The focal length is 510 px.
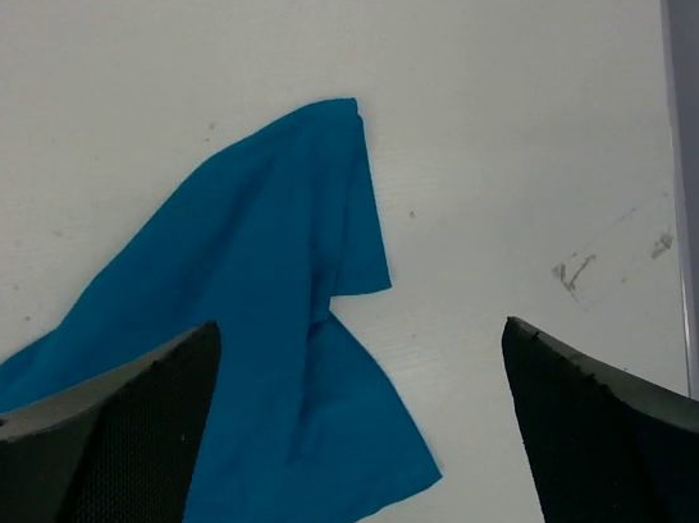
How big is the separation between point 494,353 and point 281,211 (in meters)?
0.19

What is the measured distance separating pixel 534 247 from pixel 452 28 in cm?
16.3

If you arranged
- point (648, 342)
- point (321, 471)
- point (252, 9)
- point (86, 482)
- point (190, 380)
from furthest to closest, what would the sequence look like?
point (648, 342) > point (321, 471) > point (252, 9) > point (190, 380) > point (86, 482)

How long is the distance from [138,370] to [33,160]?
262mm

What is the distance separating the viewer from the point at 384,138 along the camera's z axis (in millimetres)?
336

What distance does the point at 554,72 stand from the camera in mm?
349

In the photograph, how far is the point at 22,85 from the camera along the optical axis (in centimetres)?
29.9

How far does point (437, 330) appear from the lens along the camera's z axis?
357 millimetres

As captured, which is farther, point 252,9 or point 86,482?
point 252,9

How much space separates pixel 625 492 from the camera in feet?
0.26

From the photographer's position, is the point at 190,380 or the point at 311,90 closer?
the point at 190,380

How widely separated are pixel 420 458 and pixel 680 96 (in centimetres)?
34.4

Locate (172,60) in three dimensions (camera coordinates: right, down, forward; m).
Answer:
(-0.109, -0.124, 0.311)

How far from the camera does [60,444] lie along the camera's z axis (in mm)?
73

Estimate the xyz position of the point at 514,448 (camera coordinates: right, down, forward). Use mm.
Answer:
(125, 142, 377)

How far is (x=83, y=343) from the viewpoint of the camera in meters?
0.30

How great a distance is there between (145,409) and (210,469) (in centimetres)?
26.6

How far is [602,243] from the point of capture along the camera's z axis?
370mm

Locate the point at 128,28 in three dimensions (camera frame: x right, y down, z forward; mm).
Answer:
(-133, -141, 305)

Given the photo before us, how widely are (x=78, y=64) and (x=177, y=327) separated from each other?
0.17 meters

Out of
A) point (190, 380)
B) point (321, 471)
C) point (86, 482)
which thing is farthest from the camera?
point (321, 471)

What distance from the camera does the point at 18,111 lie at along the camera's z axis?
11.83 inches

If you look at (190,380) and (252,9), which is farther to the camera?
(252,9)
